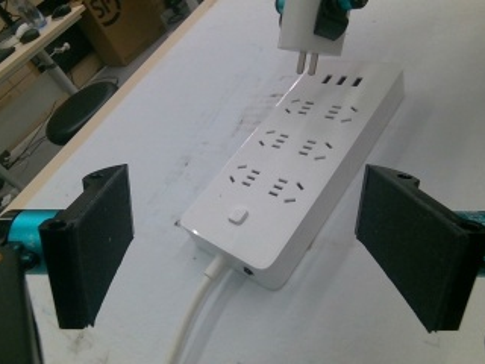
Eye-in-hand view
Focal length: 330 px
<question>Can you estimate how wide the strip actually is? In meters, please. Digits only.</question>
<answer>0.091</answer>
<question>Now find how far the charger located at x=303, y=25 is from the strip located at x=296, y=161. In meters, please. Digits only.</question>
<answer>0.095</answer>
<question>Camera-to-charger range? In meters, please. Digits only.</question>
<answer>0.225</answer>
